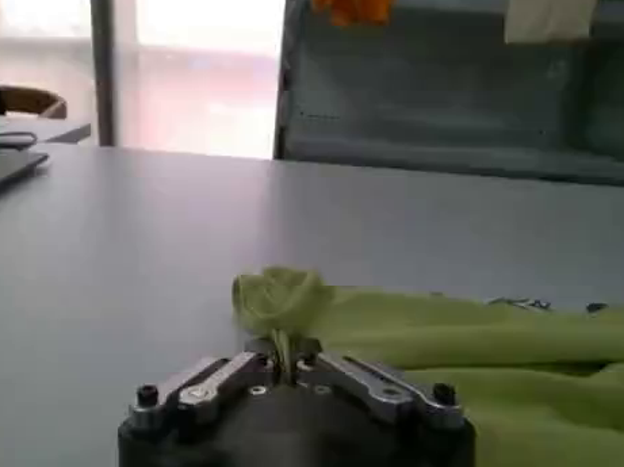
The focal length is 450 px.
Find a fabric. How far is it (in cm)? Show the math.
Pixel: (552, 7)
Edge pixels: (508, 12), (593, 12)
Apparent size = 593 - 508 = 85 px
Actual size ≈ 18.9 cm
Depth = focal length * actual size / apparent size = 450 * 18.9 / 85 = 100.1 cm
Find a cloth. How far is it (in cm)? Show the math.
Pixel: (353, 7)
Edge pixels: (312, 4), (390, 4)
Apparent size = 390 - 312 = 78 px
Actual size ≈ 17.7 cm
Depth = focal length * actual size / apparent size = 450 * 17.7 / 78 = 102.1 cm
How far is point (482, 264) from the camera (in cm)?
34.6
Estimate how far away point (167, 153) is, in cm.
62.4
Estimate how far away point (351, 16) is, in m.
1.026
